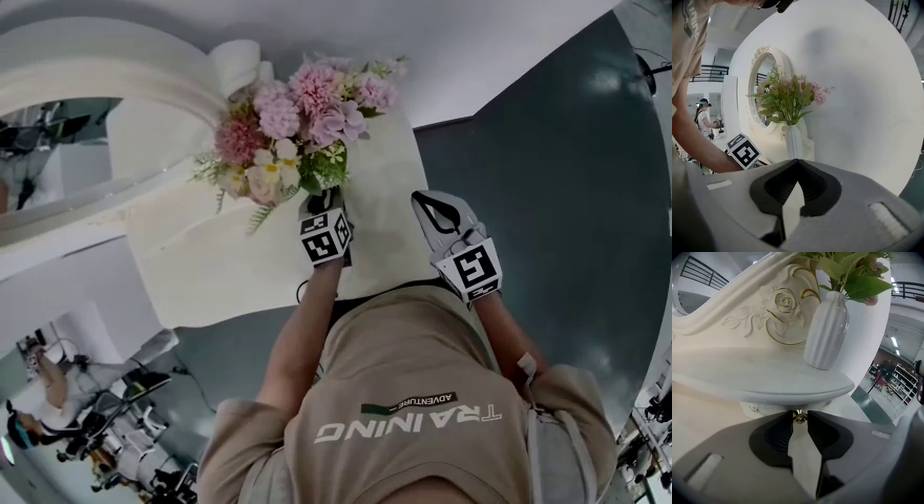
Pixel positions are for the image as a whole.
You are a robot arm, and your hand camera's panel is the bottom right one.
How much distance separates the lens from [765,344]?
14.5 centimetres

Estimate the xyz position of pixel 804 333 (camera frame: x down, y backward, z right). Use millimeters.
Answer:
(-99, -150, 14)

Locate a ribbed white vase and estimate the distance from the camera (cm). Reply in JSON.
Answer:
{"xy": [827, 331], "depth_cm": 8.8}

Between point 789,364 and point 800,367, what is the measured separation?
0.056ft

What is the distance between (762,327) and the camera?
0.124 meters

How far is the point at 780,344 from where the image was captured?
0.499ft

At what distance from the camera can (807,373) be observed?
10.1 centimetres

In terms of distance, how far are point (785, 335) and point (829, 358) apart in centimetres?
10.4

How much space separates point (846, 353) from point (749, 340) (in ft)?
1.131

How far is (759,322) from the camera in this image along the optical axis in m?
0.117

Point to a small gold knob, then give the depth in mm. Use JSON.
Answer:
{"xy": [798, 416], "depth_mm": 97}

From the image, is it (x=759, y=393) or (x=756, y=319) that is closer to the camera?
(x=759, y=393)

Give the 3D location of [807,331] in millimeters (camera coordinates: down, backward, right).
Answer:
(-104, -148, 20)

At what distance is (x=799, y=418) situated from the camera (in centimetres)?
9.6

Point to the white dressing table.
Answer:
[739, 375]

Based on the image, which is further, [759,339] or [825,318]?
[759,339]

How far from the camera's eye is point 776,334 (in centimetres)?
13.7

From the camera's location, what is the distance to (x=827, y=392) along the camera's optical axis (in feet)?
0.255

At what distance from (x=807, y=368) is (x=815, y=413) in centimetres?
6.7

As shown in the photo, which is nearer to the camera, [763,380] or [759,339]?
[763,380]
